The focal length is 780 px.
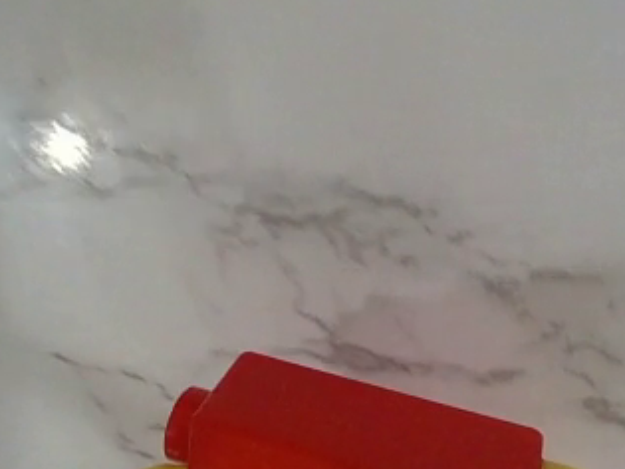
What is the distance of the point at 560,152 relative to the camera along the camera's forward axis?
10.7 centimetres

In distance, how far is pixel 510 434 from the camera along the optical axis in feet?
0.30

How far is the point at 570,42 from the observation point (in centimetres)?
10.4

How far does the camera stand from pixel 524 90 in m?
0.11

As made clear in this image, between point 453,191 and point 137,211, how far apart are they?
49 millimetres

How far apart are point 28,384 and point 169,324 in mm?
28

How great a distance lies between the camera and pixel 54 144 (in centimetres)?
12.3

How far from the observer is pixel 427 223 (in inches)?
4.46

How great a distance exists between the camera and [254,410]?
0.09m

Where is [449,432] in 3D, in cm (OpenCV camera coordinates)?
(1.6, 2.3, 9.2)

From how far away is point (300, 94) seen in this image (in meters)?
0.11

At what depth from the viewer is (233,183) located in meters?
0.12

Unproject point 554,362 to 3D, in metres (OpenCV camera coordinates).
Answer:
(0.036, 0.019, 0.114)

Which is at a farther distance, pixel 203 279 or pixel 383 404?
pixel 203 279

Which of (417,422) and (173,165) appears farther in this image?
(173,165)

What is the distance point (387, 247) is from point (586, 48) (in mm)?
39

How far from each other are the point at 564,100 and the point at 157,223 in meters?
0.06

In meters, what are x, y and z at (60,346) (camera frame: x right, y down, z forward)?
(-0.041, 0.018, 0.130)

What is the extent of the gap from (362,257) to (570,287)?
0.100 feet
